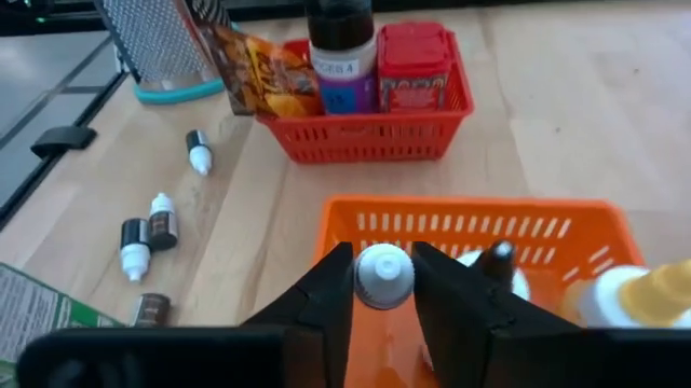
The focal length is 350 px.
> If a fog effect that thickens with distance were added to this image, which of the brown packet at (260, 73) or the small white-capped bottle at (383, 274) would look more washed out?
the brown packet
> Asked which side of the small white-capped bottle at (383, 274) the brown packet at (260, 73) is on, which answer would be the truth, right or left?
left
> With fake shallow focus locked on the nearest part of the scene, which of the small white-capped bottle at (383, 274) or the brown packet at (260, 73) would look softer?
the brown packet
